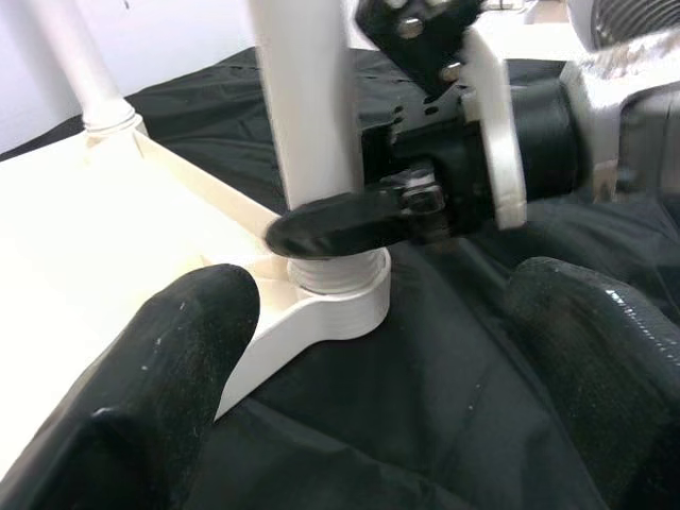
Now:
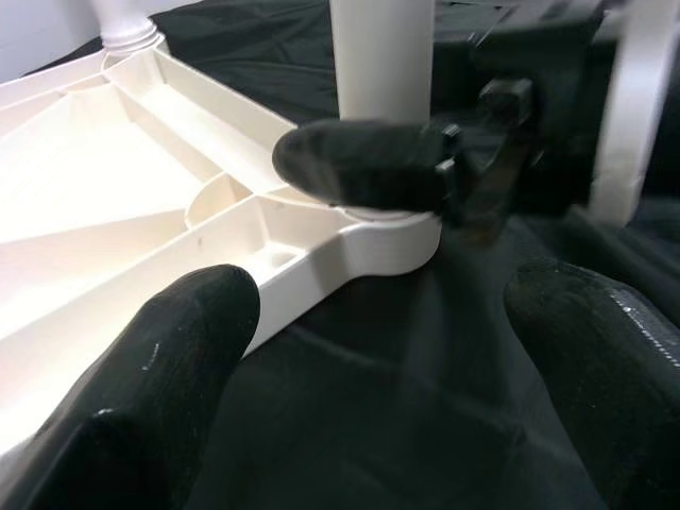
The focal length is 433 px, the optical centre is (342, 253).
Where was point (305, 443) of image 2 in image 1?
out of view
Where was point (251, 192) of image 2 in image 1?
hidden
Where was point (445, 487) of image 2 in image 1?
out of view
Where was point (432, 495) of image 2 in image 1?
out of view
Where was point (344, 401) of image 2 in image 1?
[279, 471]
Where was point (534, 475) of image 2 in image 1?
out of view
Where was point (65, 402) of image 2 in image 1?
on the gripper
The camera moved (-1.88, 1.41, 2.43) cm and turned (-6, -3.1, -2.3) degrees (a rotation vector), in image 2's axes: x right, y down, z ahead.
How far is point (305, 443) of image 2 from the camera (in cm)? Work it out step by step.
In image 1: out of view, so can't triangulate
Estimated depth ~ 14.2 cm
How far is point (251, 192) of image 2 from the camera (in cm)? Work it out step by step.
In image 1: hidden, so can't triangulate
Estimated depth ~ 18.9 cm
